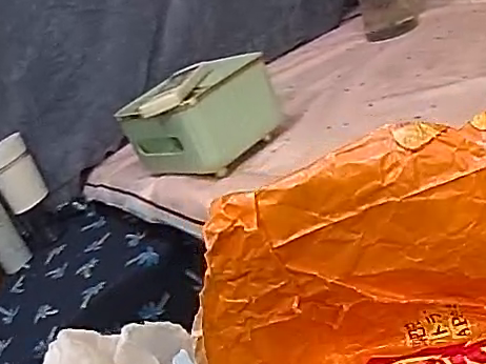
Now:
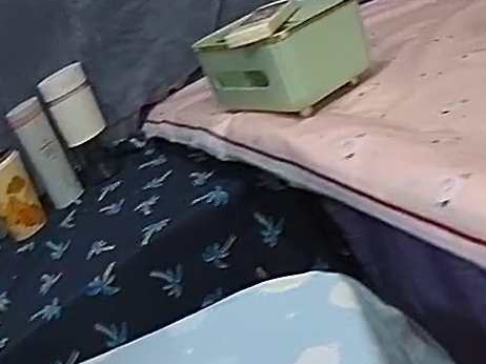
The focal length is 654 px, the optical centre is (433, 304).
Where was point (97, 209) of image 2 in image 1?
[43, 274]
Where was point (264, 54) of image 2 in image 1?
[176, 121]
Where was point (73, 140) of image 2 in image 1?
[18, 208]
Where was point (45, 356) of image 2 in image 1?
out of view
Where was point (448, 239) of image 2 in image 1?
hidden
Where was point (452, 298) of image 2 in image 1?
hidden
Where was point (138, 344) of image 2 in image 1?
out of view
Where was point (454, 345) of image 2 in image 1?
out of view
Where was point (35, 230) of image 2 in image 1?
out of view
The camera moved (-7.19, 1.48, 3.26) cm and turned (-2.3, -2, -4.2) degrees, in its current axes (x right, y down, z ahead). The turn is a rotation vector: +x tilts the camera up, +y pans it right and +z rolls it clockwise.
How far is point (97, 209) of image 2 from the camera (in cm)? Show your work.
In image 1: (43, 274)
Lens distortion: too large to triangulate
Estimated depth ≈ 89.4 cm
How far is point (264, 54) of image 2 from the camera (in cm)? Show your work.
In image 1: (176, 121)
Lens distortion: too large to triangulate
Estimated depth ≈ 67.2 cm
